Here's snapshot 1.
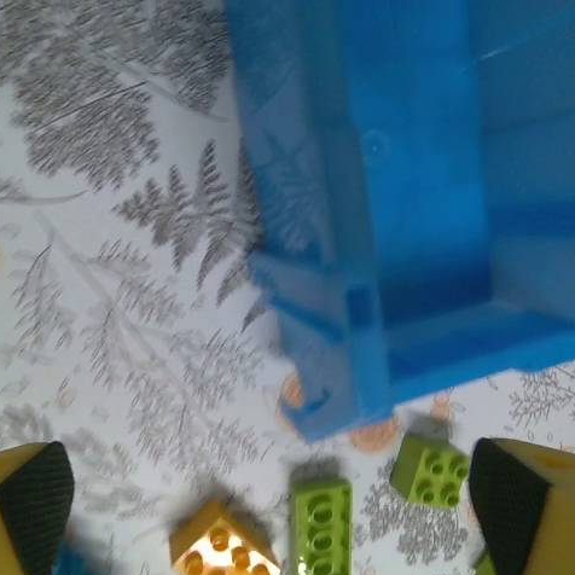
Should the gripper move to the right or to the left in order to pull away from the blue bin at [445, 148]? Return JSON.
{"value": "left"}
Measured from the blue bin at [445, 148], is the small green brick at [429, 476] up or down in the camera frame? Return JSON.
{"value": "down"}
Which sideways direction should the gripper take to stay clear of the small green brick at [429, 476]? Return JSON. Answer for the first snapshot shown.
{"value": "left"}
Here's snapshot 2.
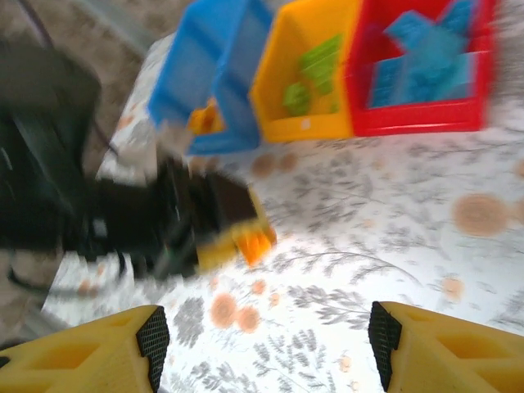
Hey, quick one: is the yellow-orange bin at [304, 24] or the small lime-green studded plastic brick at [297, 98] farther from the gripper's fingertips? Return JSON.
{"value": "yellow-orange bin"}
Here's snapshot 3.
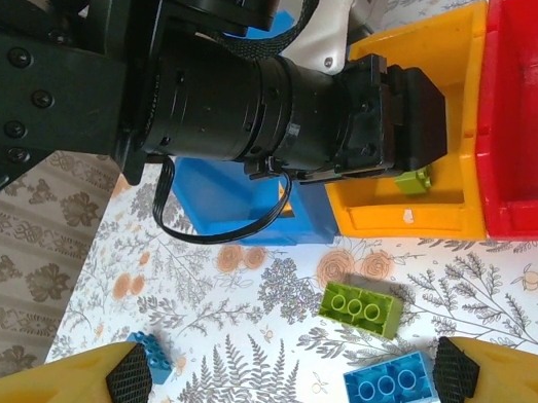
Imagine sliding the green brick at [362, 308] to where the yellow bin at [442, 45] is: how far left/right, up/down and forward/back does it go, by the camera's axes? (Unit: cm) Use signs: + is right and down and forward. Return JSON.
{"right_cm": 7.3, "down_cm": -22.1, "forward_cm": 2.0}
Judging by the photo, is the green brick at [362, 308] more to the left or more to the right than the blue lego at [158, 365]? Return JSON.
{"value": "right"}
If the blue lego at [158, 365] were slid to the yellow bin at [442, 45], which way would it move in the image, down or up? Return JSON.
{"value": "up"}
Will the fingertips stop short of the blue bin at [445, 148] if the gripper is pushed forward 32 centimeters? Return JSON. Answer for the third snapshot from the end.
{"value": false}
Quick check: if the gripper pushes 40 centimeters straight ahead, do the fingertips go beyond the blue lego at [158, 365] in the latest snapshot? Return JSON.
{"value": true}
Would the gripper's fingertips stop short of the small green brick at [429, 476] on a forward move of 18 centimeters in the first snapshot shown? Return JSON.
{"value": false}
